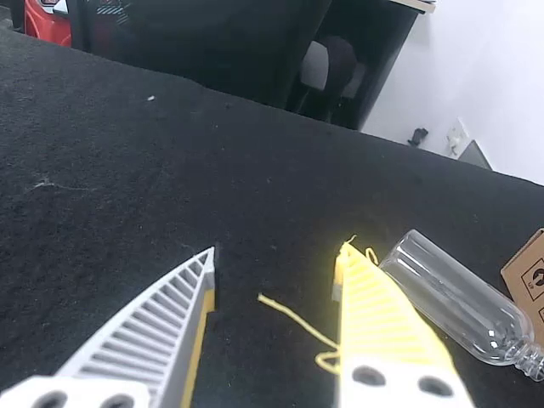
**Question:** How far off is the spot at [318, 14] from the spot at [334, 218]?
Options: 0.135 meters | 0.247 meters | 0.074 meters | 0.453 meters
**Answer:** 0.453 meters

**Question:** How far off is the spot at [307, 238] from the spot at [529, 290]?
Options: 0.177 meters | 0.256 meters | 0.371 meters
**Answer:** 0.177 meters

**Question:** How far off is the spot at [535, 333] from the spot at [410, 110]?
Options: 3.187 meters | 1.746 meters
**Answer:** 1.746 meters

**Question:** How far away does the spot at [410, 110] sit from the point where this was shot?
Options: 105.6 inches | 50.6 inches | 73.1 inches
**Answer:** 73.1 inches

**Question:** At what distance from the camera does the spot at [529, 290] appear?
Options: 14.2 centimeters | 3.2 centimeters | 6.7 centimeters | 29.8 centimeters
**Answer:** 29.8 centimeters

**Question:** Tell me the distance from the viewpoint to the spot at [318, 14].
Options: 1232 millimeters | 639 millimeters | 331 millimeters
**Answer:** 639 millimeters

